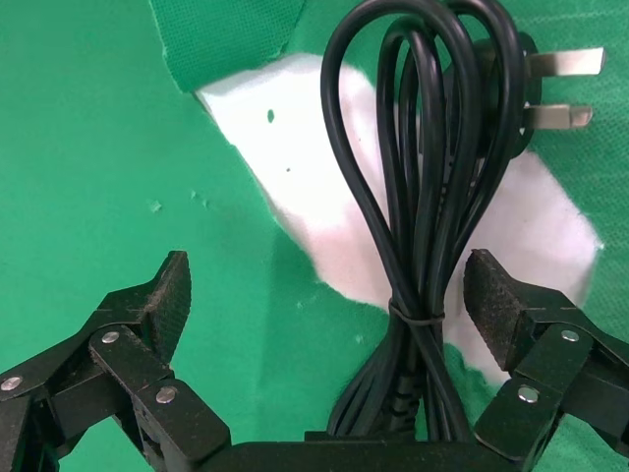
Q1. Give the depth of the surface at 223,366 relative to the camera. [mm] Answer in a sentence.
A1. The z-distance from the camera to the surface at 223,366 is 225 mm.

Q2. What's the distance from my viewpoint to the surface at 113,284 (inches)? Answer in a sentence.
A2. The depth of the surface at 113,284 is 9.4 in.

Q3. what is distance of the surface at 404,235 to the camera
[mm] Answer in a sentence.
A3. The surface at 404,235 appears at a camera distance of 154 mm.

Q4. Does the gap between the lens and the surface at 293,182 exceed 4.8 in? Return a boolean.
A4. True

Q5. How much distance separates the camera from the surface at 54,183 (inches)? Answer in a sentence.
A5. The distance between the lens and the surface at 54,183 is 9.3 in.

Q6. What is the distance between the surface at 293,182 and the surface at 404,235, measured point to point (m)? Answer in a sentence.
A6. The surface at 293,182 and the surface at 404,235 are 0.059 m apart.

